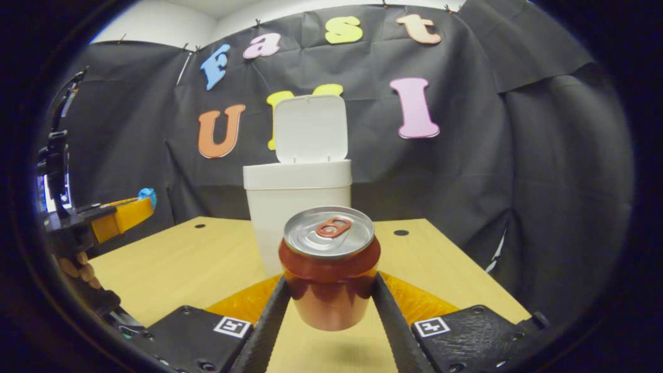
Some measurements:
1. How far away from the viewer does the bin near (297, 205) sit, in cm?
approximately 32.9 centimetres
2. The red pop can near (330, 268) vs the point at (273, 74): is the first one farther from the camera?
nope
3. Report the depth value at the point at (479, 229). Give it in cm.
approximately 67.7 centimetres
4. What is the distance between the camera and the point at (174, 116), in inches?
approximately 34.3 inches
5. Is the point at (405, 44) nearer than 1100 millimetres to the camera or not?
yep
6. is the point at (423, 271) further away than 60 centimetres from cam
nope
